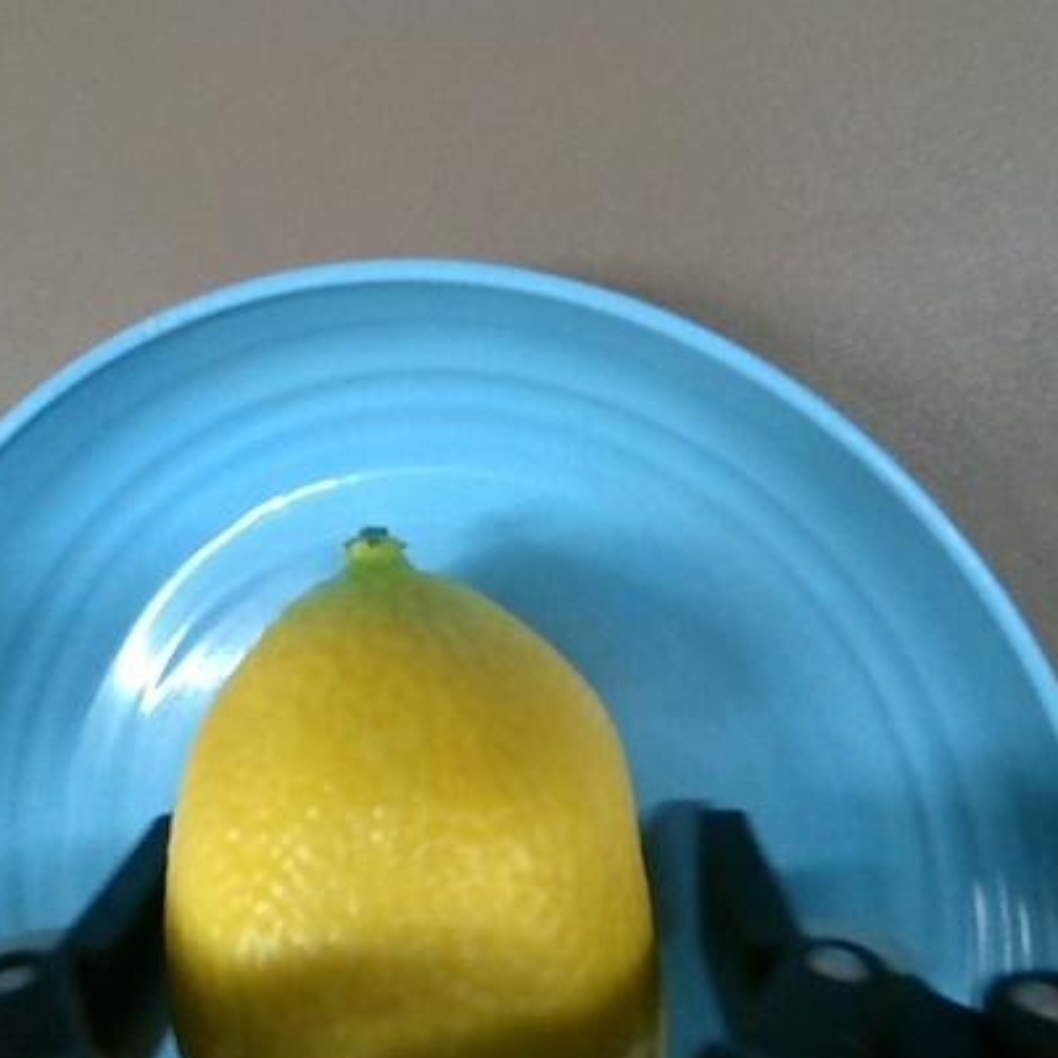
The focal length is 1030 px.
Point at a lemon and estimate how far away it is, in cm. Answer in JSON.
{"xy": [404, 914], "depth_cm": 10.5}
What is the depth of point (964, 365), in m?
0.148
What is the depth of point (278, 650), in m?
0.127
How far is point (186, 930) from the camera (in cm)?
11.4
